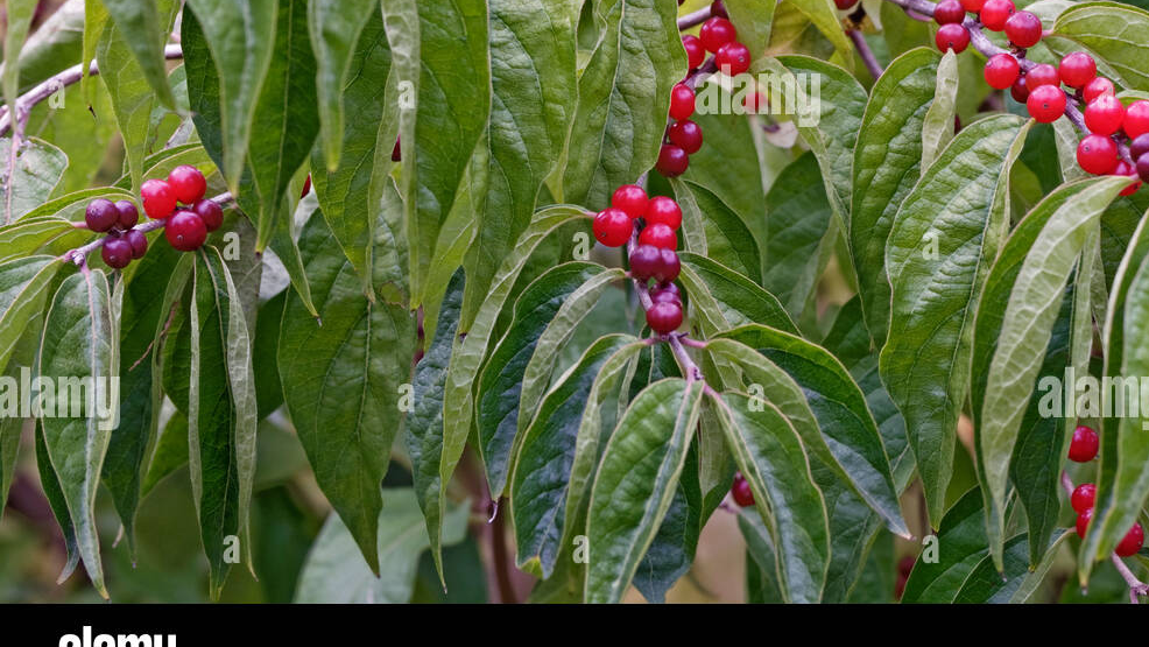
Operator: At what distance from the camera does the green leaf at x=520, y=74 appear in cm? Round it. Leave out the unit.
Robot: 28
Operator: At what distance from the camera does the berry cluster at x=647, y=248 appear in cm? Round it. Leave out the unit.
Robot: 29
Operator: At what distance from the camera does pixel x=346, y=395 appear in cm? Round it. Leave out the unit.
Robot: 31
